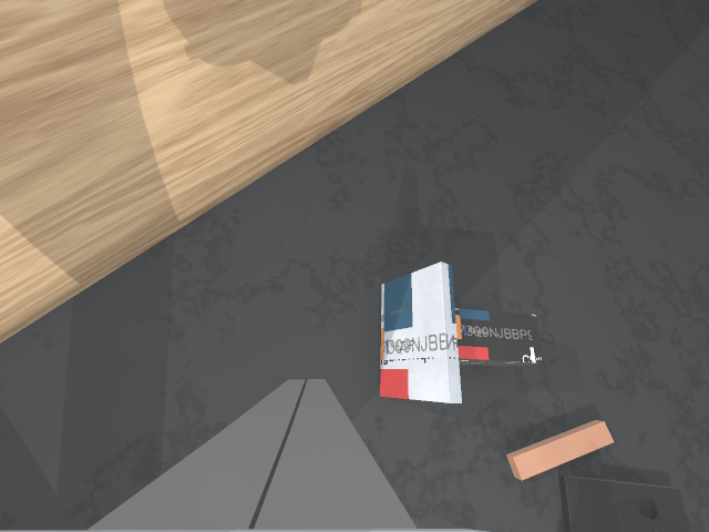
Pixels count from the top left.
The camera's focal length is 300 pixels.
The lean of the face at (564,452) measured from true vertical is 90 degrees.
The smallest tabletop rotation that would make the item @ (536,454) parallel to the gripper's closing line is 15 degrees.
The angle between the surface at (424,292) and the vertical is 25 degrees.
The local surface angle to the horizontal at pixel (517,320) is 0 degrees.
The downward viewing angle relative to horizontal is 68 degrees.
